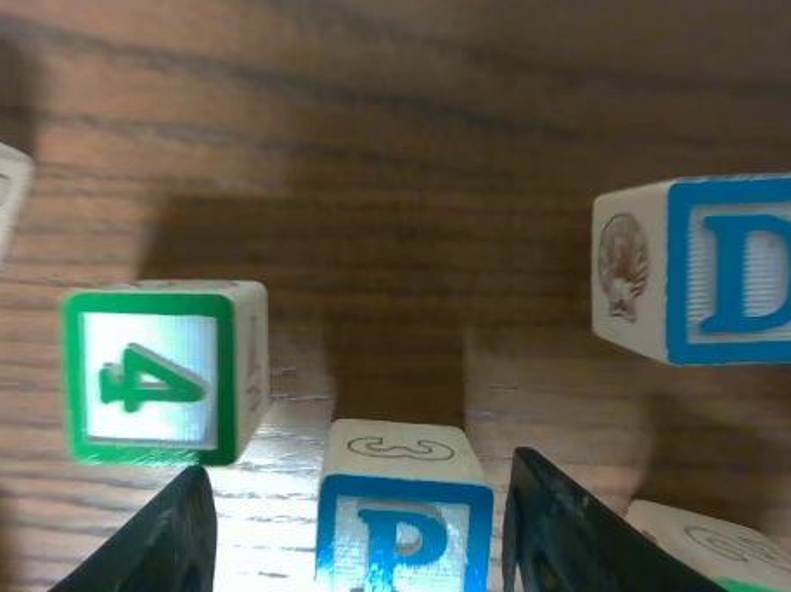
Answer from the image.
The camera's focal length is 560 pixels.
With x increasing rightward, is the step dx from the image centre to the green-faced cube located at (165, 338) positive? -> No
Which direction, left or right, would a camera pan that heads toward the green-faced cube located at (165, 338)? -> Left
